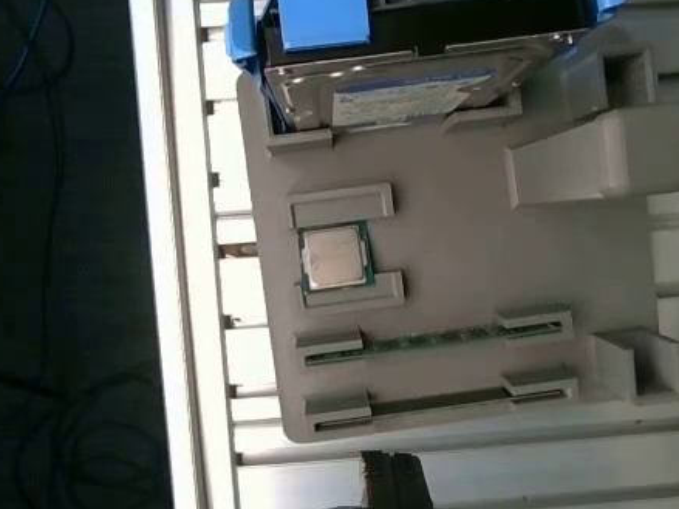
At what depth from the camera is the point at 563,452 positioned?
352mm

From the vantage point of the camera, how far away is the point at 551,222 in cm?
33.4

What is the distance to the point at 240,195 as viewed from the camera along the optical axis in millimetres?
337

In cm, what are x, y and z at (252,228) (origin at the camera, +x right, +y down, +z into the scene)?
(-4.7, -1.5, 33.7)

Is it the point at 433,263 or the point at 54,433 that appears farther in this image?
the point at 54,433

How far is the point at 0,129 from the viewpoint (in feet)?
3.652

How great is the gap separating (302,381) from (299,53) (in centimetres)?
20.5

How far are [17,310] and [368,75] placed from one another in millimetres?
1127

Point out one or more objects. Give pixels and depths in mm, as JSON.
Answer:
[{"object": "disk", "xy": [412, 84], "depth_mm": 221}, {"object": "grey holder", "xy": [475, 269], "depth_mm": 334}]

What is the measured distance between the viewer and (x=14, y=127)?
1.114 metres

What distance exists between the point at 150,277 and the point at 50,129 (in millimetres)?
326

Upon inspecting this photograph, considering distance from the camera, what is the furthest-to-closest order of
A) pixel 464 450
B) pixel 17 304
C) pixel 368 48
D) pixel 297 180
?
1. pixel 17 304
2. pixel 464 450
3. pixel 297 180
4. pixel 368 48

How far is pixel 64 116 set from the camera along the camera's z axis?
1.115 m

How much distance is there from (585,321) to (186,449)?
235mm

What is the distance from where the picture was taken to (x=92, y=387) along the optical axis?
1.155 m

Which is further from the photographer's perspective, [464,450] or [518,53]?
[464,450]

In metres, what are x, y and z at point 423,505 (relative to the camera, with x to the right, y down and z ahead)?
(0.017, 0.052, 0.126)

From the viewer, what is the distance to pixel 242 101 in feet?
1.073
